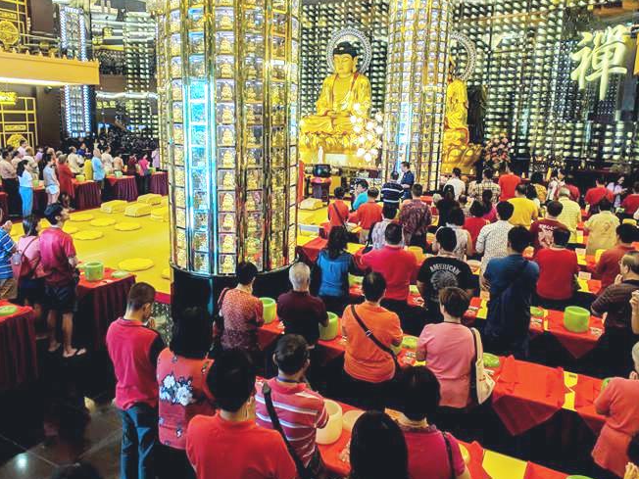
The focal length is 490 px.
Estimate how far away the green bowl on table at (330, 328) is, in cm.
373.2
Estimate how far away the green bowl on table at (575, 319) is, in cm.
379.3
